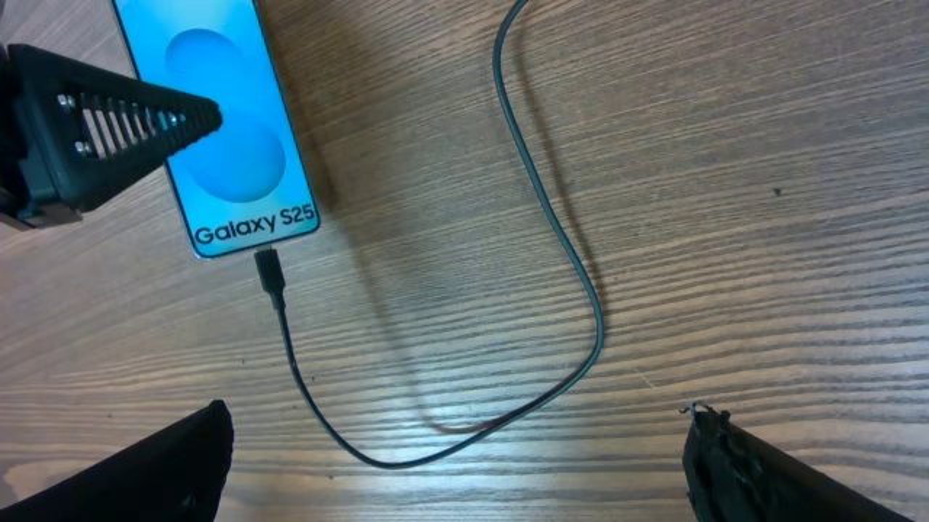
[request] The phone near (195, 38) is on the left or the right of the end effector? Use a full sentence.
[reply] In this image, the phone near (195, 38) sits on the gripper's left.
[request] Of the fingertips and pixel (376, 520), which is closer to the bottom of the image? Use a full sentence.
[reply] Pixel (376, 520) is closer to the bottom edge than the fingertips.
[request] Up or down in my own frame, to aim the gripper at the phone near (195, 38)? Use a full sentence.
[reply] In the gripper frame, the vertical direction toward the phone near (195, 38) is up.
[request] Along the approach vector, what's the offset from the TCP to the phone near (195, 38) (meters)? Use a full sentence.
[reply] For the fingertips to be even with the phone near (195, 38), the arm must advance 0.200 meters.
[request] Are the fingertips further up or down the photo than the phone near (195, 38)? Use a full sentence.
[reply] The fingertips are further down in the photo.
